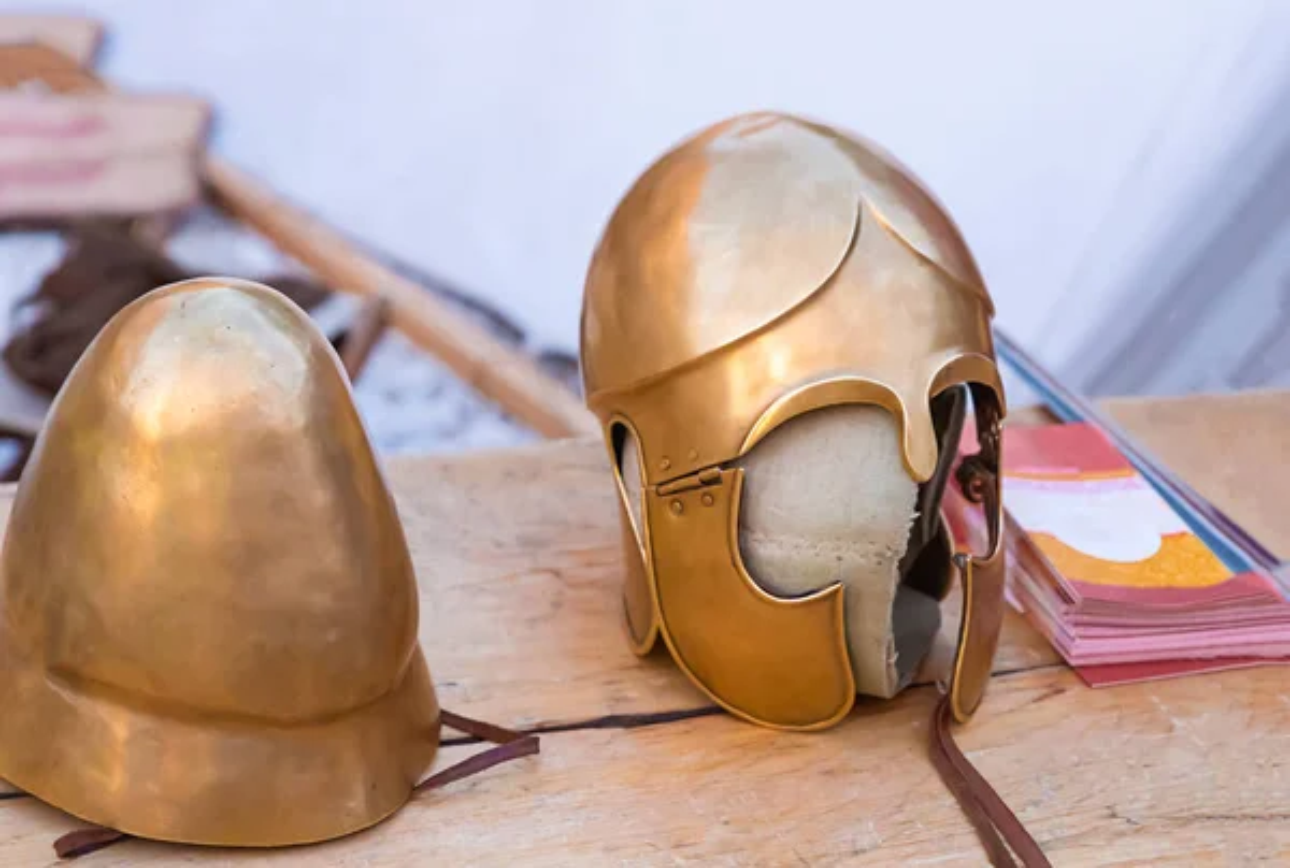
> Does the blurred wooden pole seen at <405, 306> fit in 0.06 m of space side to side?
Yes
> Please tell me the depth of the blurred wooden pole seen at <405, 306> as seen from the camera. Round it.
Roughly 1.6 m
